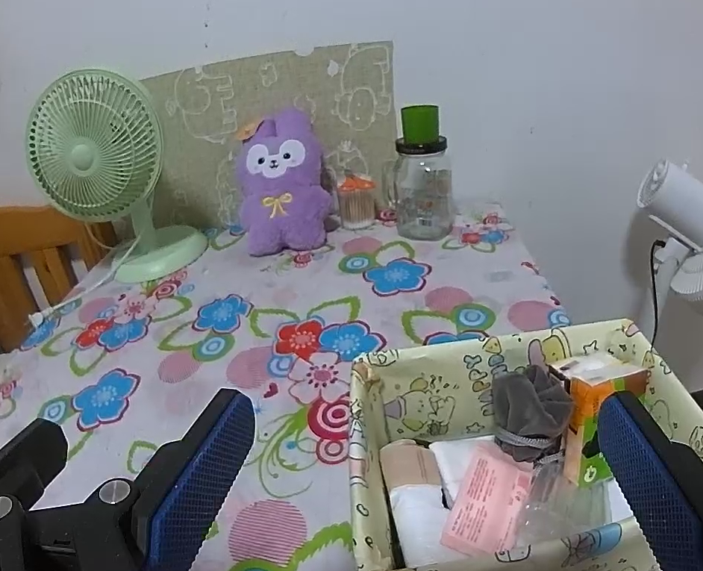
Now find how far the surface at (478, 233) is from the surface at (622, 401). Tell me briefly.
57.5 cm
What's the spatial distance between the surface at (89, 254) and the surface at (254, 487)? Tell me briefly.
roughly 67.5 cm
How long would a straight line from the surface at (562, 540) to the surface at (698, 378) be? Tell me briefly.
118.0 cm
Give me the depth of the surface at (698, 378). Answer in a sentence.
The depth is 96.9 cm.
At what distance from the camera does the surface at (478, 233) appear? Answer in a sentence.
That's 64.8 cm.
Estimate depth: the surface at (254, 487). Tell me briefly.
About 32.2 cm.
